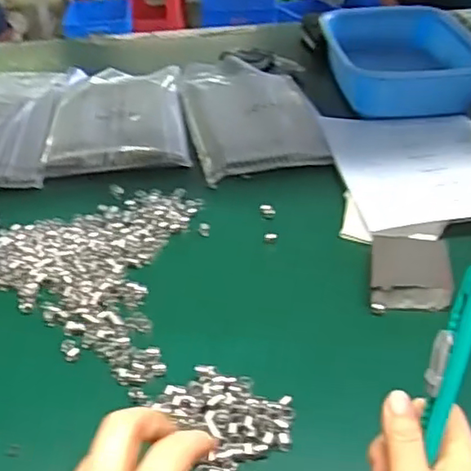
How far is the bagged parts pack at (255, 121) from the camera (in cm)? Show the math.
Edges: (189, 132), (316, 108)
True span: about 18.4 cm
Span in pixels = sqrt((316 - 189)^2 + (132 - 108)^2) = 129 px
Focal length: about 610 px
Distance from the camera = focal length * true span / span in pixels = 610 * 18.4 / 129 = 87.0 cm
